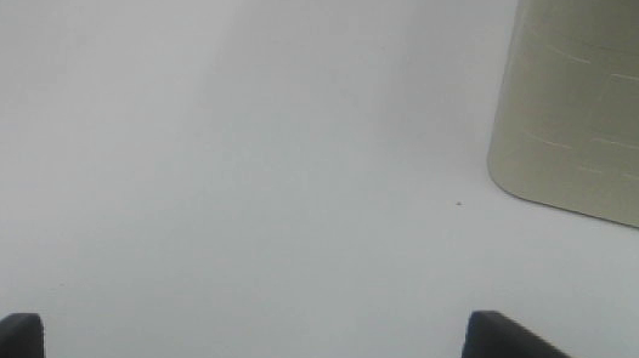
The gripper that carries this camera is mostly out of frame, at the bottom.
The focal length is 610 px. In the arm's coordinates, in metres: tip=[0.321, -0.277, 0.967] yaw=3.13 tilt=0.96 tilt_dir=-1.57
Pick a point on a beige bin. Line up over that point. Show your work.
Beige bin: at (574, 86)
Going straight down, the gripper lands: below the image
Gap right in the image ≈ 0.194 m
Gap up in the image ≈ 0.214 m
Image right, in the arm's axes = (cos(yaw), sin(yaw)) = (cos(3.13), sin(3.13)) = (-1.000, 0.012)
Image up, in the arm's axes = (-sin(yaw), cos(yaw)) = (-0.012, -1.000)
Move = gap right × image right + gap up × image up = 0.194 × (-1.000, 0.012) + 0.214 × (-0.012, -1.000) = (-0.197, -0.212) m
Target = tip + move = (0.321, -0.277) + (-0.197, -0.212) = (0.124, -0.489) m
Distance to move = √((-0.197)² + (-0.212)²) = 0.289 m
Lined up before moving (within 0.02 m)? 0.289 ≥ 0.02, so no
